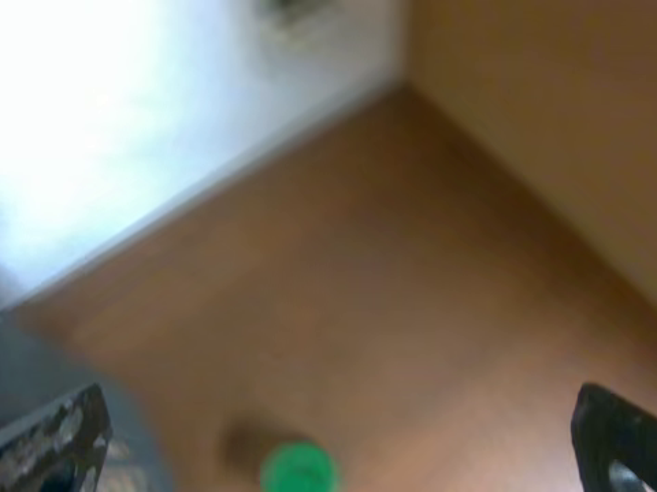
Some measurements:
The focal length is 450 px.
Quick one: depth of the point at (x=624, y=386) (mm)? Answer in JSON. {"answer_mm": 485}
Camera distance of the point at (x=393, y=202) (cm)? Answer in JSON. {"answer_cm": 60.3}
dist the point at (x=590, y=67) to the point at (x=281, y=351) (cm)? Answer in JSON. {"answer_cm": 44.7}
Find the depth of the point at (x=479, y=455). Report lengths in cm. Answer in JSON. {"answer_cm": 46.8}
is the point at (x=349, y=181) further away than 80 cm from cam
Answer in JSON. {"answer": false}
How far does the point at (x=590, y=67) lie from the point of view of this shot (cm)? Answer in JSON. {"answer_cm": 42.1}
